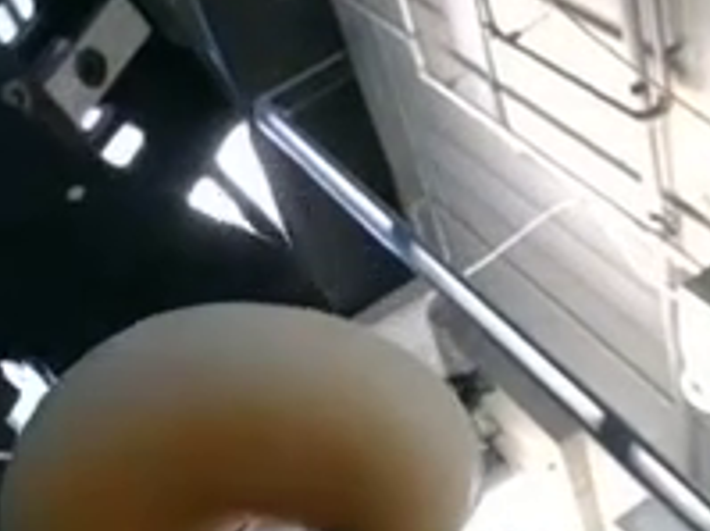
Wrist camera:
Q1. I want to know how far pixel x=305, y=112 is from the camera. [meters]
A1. I'd say 5.40 m.

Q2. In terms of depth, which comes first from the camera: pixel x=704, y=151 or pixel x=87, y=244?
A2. Pixel x=87, y=244.

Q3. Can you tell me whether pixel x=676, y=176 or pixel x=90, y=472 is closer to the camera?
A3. Looks like pixel x=90, y=472.

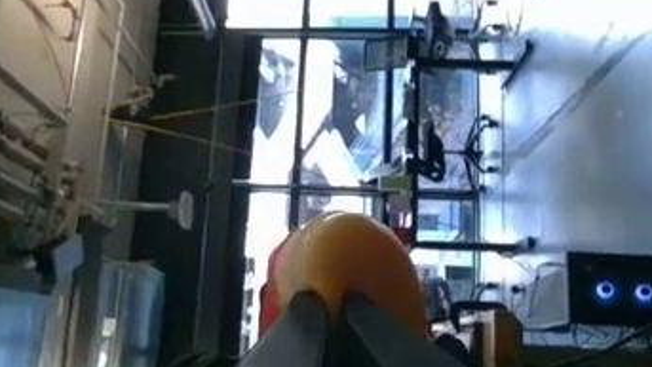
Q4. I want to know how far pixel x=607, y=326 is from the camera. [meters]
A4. I'd say 1.90 m.

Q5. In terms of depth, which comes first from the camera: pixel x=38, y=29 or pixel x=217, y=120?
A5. Pixel x=38, y=29.

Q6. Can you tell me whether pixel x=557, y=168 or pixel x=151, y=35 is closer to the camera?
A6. Looks like pixel x=557, y=168.

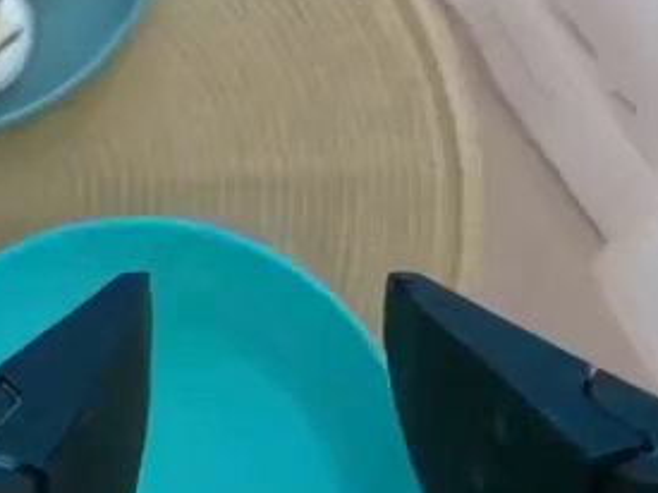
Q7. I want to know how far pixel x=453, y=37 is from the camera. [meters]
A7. I'd say 0.31 m.

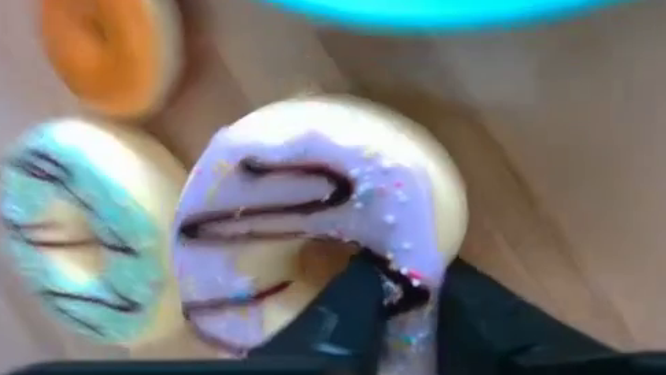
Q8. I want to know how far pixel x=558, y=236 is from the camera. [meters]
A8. I'd say 0.11 m.

